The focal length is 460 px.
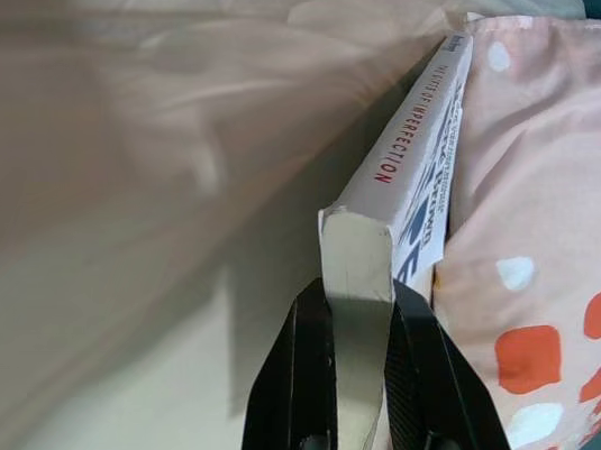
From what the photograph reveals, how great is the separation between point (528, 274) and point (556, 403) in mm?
110

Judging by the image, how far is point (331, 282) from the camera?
9.0 cm

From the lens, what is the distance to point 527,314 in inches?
11.06

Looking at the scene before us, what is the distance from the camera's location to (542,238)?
272 mm

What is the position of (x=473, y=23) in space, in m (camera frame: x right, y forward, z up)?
(0.107, 0.275, 0.125)

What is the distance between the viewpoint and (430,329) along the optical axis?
3.22 inches

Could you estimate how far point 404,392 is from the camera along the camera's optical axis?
0.262 ft

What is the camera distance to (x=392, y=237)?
83 millimetres

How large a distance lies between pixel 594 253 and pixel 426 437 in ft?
0.873

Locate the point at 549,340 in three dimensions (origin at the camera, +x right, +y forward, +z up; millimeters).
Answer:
(163, 287, -75)

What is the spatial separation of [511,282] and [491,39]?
149 millimetres

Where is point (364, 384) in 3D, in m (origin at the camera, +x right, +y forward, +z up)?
(0.015, 0.104, -0.037)

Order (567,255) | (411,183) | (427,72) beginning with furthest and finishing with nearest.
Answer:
(567,255), (427,72), (411,183)

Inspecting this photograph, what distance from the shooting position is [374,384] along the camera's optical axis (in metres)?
0.103

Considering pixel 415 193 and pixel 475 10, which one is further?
pixel 475 10

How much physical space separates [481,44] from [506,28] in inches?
0.99

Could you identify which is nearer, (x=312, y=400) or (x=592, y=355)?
(x=312, y=400)

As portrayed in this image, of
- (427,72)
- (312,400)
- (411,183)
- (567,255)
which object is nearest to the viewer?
(312,400)

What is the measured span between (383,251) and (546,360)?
0.269 meters

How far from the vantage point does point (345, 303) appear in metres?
0.091

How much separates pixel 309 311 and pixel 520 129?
0.231 metres

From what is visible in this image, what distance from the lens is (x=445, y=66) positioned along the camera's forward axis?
0.177m

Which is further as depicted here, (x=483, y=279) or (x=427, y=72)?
(x=483, y=279)
